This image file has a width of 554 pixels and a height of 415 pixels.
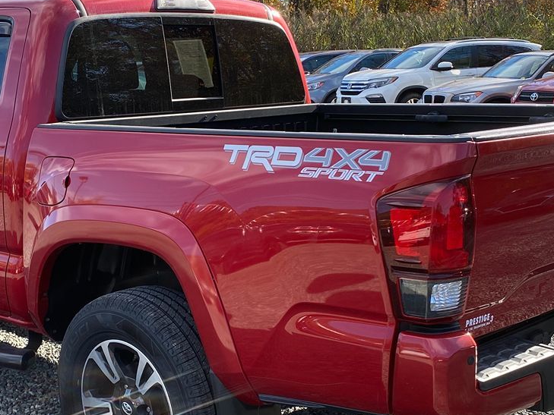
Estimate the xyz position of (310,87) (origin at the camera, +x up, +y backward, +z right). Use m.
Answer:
(2.72, -19.77, 0.74)

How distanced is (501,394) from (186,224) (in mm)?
1164

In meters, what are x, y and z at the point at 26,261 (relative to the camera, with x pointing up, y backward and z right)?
(-0.23, -3.59, -1.08)

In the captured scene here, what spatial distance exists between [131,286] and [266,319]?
108 cm

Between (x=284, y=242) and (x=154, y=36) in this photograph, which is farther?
(x=154, y=36)

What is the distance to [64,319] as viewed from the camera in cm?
375

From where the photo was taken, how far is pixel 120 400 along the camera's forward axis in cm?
328

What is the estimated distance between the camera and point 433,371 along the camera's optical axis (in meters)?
2.44

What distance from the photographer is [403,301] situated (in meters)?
2.50

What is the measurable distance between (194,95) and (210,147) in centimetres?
144

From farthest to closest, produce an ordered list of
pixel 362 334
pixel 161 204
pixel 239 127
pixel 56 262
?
pixel 239 127 > pixel 56 262 > pixel 161 204 > pixel 362 334

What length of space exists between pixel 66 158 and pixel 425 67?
48.0ft

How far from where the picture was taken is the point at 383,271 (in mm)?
2502

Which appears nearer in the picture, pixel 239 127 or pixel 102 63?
pixel 102 63

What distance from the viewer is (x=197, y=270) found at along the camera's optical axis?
292 cm

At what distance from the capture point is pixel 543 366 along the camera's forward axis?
277 centimetres

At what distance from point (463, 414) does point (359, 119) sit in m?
2.42

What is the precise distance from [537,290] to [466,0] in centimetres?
3305

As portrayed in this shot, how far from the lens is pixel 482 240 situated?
2.56 metres

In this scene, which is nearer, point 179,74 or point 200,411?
point 200,411

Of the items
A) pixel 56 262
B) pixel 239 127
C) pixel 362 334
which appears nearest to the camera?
pixel 362 334

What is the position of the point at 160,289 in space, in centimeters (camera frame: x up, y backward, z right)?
(-32, -326, -45)

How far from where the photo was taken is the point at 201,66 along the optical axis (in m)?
4.33
